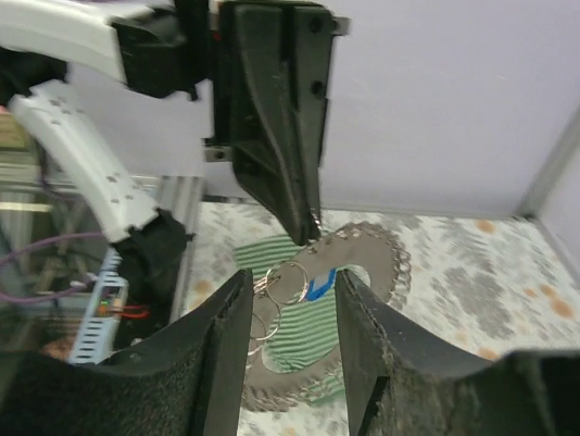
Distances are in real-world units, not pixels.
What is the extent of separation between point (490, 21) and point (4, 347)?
87.1cm

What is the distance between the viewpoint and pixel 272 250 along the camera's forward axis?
0.701 metres

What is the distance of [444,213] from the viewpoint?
3.001 ft

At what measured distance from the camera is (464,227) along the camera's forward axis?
0.860 metres

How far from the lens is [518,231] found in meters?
0.873

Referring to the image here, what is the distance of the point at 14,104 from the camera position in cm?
46.4

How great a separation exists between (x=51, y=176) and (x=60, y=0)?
0.520 m

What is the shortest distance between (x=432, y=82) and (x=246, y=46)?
24.83 inches

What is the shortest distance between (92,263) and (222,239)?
0.210m

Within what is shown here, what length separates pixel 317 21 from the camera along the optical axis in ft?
0.735

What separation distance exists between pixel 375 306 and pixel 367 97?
722 mm

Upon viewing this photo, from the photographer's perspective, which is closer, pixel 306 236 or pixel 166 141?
pixel 306 236

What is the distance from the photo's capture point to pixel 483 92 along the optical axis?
30.60 inches

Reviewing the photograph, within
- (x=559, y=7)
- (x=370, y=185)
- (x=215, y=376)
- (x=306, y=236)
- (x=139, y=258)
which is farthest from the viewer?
(x=370, y=185)

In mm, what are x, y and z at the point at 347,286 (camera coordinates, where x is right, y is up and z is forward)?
(17, -20, 125)

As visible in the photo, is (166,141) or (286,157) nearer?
(286,157)

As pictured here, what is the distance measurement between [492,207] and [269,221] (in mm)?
527

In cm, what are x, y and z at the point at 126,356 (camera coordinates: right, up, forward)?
(-2.9, -2.4, 7.4)

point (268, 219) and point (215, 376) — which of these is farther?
point (268, 219)

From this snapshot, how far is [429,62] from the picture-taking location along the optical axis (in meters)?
0.736

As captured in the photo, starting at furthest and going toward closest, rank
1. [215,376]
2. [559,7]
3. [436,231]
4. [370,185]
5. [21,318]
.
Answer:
[370,185]
[436,231]
[559,7]
[21,318]
[215,376]

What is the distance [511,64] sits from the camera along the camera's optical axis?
743 millimetres

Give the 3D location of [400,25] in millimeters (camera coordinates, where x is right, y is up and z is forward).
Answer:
(181, 316, 695)
